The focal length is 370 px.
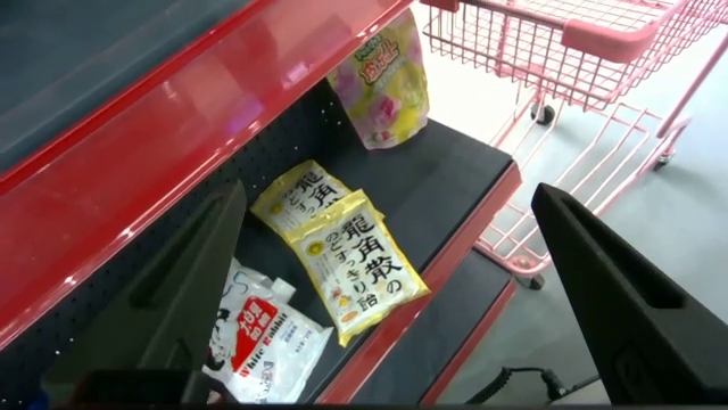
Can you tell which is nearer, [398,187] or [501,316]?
[398,187]

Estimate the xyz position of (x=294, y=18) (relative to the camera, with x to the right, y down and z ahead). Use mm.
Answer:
(-30, -83, 160)

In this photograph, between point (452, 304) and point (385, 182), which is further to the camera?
point (452, 304)

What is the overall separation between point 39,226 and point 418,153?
551 millimetres

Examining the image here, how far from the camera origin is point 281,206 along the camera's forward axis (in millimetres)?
599

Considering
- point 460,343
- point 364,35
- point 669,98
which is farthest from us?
point 669,98

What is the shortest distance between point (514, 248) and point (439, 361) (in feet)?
1.114

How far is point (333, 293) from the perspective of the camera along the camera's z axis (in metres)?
0.496

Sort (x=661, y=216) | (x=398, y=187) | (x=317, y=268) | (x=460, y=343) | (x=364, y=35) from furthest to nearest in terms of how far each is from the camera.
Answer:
(x=661, y=216) > (x=460, y=343) > (x=398, y=187) > (x=317, y=268) > (x=364, y=35)

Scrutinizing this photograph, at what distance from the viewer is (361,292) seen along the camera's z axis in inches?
19.25

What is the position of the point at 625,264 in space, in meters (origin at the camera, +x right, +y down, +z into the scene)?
(0.065, 0.013, 0.092)

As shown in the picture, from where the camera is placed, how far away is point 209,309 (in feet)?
0.326

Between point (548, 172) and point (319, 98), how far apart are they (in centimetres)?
79.0

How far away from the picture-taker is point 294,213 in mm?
586

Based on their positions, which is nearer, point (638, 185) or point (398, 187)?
point (398, 187)

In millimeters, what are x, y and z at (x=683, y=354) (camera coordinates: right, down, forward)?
(59, 26, 69)

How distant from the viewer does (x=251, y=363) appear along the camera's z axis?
0.462 m

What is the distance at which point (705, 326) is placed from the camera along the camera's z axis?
75 millimetres

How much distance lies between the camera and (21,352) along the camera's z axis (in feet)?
1.543

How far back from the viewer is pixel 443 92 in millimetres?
1321

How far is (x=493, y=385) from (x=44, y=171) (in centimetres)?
90.2

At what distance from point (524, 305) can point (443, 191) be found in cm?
52.5

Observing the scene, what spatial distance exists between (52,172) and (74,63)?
4.3 cm
